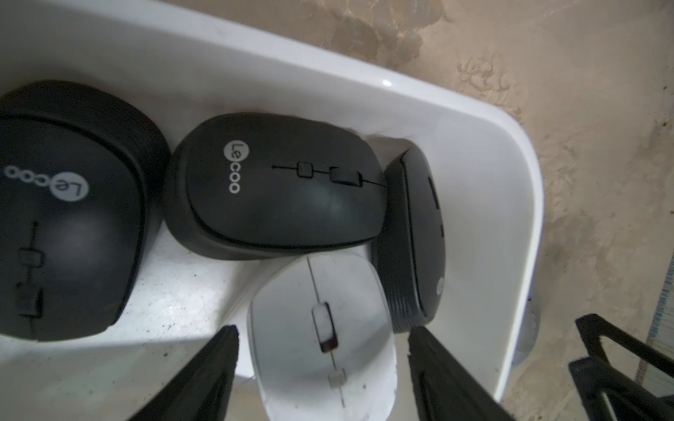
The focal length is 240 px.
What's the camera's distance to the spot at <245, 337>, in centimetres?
12.9 cm
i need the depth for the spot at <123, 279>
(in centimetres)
8.9 cm
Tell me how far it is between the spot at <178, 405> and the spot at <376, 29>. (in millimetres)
171 mm
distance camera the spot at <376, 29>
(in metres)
0.132 m
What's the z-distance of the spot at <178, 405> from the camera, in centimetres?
6.0 cm
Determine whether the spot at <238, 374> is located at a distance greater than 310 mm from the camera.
Nope
